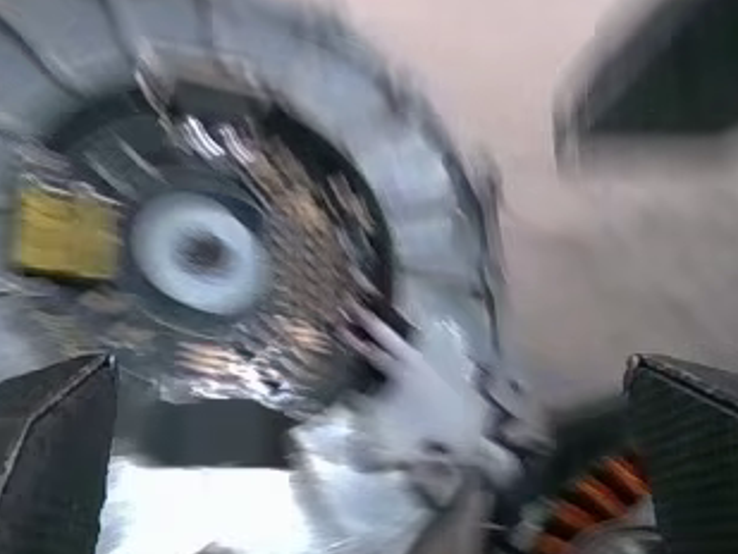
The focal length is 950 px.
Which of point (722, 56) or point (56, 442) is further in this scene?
point (722, 56)

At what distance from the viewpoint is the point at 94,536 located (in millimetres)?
92

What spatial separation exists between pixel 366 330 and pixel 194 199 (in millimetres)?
28

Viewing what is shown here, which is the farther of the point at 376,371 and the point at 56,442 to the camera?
the point at 376,371

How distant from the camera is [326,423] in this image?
0.12 metres

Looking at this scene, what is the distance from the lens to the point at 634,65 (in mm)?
141

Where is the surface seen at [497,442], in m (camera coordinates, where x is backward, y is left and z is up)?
(-0.126, -0.017, -0.022)

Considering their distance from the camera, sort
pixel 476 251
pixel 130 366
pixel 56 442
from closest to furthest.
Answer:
pixel 56 442 → pixel 130 366 → pixel 476 251

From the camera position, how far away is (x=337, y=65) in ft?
0.46

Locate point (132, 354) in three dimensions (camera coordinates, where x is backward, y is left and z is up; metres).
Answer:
(-0.110, 0.028, -0.009)

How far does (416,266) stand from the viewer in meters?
0.13

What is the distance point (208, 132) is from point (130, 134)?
11 mm

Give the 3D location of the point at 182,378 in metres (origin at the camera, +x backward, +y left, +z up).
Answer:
(-0.112, 0.022, -0.012)

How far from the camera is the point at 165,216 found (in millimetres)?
121

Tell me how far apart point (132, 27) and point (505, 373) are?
2.66 inches

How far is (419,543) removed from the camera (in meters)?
0.11

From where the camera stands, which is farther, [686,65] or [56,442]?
[686,65]

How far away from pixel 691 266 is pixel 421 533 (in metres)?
0.13

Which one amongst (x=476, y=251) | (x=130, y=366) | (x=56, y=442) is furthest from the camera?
(x=476, y=251)

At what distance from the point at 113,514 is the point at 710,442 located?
5.8 cm

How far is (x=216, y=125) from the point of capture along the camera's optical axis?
12.9cm

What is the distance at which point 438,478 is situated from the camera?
119mm
